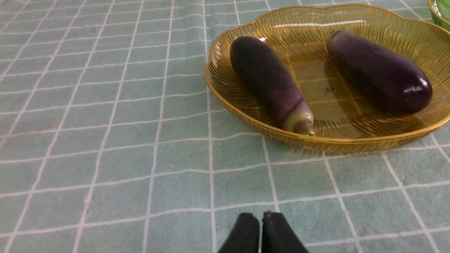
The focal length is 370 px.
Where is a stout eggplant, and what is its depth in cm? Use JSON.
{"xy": [260, 70], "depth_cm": 35.3}
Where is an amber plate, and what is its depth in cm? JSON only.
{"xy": [358, 129], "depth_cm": 33.5}
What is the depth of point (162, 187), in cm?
29.6
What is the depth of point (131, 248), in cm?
25.6
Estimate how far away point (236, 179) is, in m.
0.30
